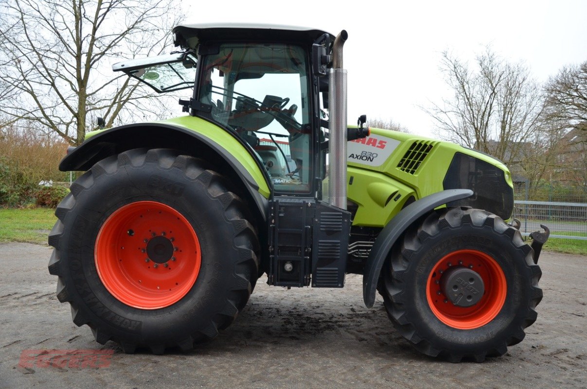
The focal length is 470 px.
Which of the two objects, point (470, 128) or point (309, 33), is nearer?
point (309, 33)

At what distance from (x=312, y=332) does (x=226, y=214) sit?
142 centimetres

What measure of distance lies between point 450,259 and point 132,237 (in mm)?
2313

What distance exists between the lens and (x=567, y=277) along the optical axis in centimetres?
728

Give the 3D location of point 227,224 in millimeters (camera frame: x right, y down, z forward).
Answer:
(-438, 203, 3160)

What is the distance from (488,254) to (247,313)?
2.28 m

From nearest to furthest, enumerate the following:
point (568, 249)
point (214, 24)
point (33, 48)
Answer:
1. point (214, 24)
2. point (568, 249)
3. point (33, 48)

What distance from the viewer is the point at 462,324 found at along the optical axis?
3.35 metres

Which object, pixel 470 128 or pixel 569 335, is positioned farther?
pixel 470 128

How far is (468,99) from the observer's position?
17.7 metres

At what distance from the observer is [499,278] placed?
336 centimetres

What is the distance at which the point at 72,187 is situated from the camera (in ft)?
10.7

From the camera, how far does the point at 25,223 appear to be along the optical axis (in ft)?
40.9

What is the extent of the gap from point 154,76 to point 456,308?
10.5ft

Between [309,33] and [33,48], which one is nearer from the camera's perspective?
[309,33]

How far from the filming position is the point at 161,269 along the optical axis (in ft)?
11.2

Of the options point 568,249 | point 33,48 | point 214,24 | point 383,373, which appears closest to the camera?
point 383,373

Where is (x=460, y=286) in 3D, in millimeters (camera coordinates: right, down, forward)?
(1179, 646, 3336)

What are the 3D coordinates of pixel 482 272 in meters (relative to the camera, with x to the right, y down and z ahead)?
(1.38, 0.57, 3.44)

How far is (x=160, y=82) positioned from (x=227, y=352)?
2483 millimetres

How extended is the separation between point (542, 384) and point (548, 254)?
8.53 m

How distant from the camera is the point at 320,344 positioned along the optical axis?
3596 millimetres

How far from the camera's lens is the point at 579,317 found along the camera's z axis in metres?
4.77
